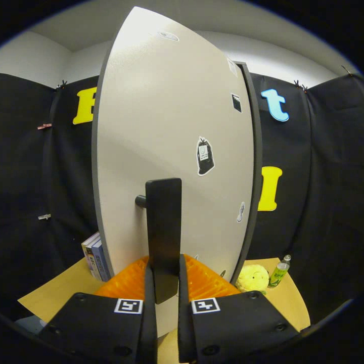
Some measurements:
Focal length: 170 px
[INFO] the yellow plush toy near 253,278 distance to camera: 518 mm
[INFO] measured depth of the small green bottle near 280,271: 490 mm
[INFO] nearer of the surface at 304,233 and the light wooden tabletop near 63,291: The light wooden tabletop near 63,291
